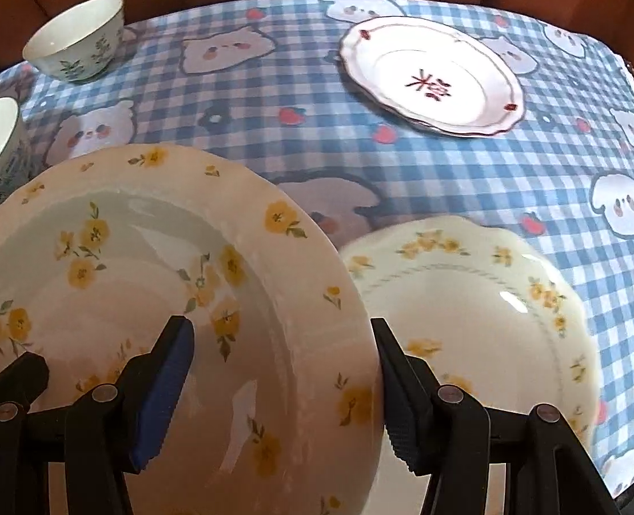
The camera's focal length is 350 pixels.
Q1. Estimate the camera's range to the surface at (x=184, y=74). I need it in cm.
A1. Around 29.2 centimetres

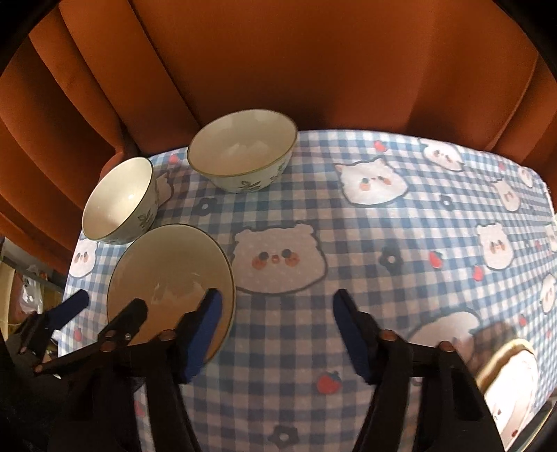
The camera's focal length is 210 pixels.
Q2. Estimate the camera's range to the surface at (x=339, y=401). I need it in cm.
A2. Around 14.9 centimetres

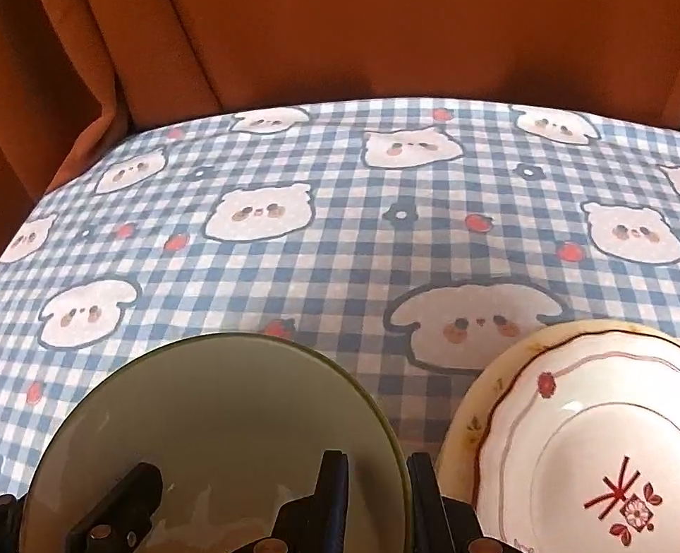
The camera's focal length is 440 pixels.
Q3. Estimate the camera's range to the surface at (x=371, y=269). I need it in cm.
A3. Around 31.6 centimetres

